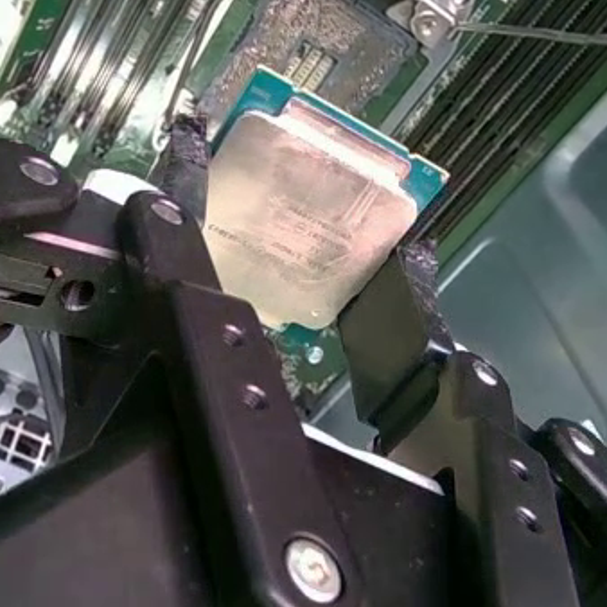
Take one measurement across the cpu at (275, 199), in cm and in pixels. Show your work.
Real size ≈ 4.3 cm
Endpoints: (208, 160), (382, 262)
Size in the image = √((382 - 208)² + (262 - 160)²) = 202 px
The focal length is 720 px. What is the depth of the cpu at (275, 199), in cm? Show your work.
Depth = focal length × real size / size in the image = 720 × 4.3 / 202 = 15.3 cm
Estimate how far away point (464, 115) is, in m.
0.24
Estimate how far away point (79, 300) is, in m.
0.11
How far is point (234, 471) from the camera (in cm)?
6.7
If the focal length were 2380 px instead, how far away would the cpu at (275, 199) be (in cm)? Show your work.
Depth = focal length × real size / size in the image = 2380 × 4.3 / 202 = 50.7 cm
